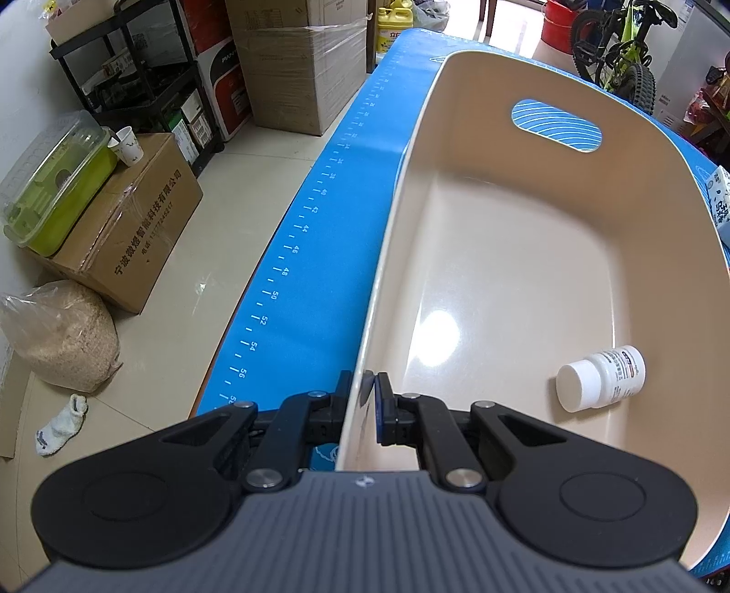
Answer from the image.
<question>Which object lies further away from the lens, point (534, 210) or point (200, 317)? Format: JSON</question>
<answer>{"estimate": "point (200, 317)"}</answer>
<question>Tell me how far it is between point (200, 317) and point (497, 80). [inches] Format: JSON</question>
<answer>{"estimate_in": 28.4}</answer>
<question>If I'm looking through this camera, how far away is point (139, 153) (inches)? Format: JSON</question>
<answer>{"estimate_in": 23.7}</answer>
